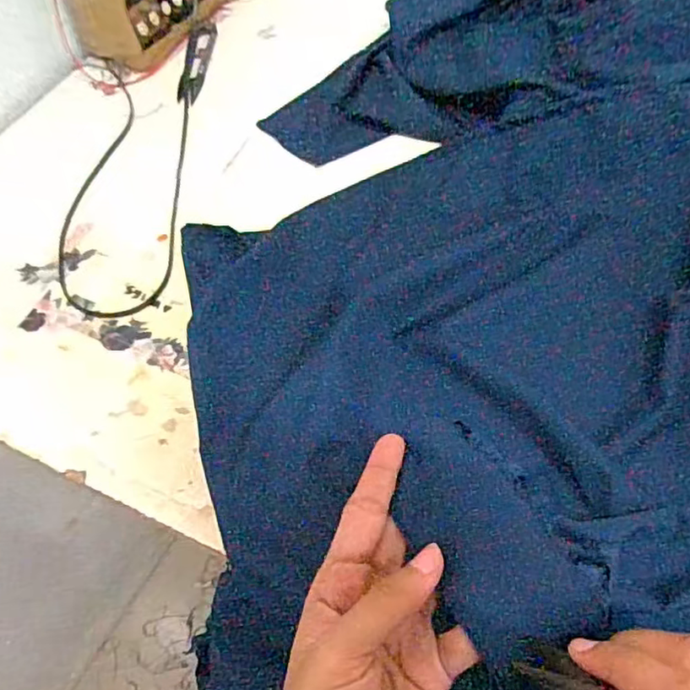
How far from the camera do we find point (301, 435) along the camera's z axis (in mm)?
419

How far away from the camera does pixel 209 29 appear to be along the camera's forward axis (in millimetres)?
667

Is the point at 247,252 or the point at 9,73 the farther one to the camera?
the point at 9,73

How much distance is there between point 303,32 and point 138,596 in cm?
91.2

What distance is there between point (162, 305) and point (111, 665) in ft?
2.730

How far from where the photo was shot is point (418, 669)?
0.735ft

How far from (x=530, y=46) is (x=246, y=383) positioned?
39.6cm

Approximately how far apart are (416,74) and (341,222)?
6.79 inches

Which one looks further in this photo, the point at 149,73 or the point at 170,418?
the point at 149,73

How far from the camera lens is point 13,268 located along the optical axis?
1.685 ft

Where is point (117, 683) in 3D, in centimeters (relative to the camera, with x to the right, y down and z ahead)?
(-40.4, 60.4, 98.2)

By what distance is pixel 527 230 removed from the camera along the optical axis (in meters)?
0.491

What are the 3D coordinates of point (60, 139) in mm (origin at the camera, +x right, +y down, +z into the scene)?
(-255, -176, 595)

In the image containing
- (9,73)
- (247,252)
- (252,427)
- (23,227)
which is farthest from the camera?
(9,73)

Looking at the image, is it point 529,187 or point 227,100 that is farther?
point 227,100

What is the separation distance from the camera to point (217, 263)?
1.542ft

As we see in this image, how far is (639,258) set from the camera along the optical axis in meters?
0.462

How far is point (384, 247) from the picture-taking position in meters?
0.498

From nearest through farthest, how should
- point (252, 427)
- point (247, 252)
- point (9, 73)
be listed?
1. point (252, 427)
2. point (247, 252)
3. point (9, 73)

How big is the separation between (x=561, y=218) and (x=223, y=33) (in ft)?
1.304

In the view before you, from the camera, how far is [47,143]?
23.34 inches

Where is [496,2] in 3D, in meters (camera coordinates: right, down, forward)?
(0.141, -0.301, 0.586)

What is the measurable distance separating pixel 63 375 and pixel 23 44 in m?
0.336
